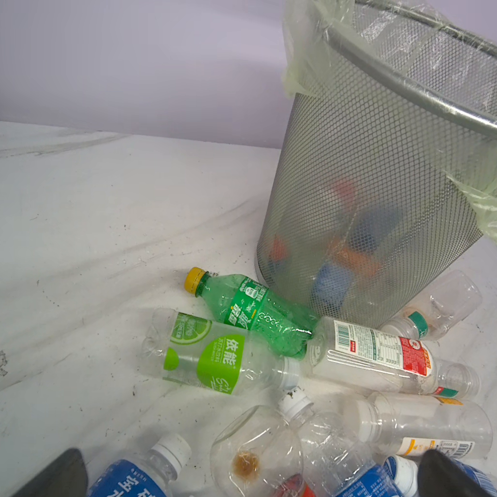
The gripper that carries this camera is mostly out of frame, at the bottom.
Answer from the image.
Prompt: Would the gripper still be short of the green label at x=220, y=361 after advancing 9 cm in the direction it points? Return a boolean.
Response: True

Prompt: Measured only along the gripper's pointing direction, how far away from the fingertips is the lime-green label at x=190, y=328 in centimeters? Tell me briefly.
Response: 21.3 cm or so.

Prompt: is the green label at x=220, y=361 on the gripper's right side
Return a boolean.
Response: False

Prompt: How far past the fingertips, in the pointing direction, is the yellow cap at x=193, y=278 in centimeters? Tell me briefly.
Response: 28.7 cm more.

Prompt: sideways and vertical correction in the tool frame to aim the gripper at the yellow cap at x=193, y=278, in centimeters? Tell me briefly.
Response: The gripper should go 6.7 cm left and 7.9 cm down.

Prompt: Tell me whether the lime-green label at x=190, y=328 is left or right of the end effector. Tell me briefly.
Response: Should be left.

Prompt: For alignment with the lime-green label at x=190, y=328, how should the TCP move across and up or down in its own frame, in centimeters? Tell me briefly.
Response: Shift 6.0 cm left and 9.5 cm down.

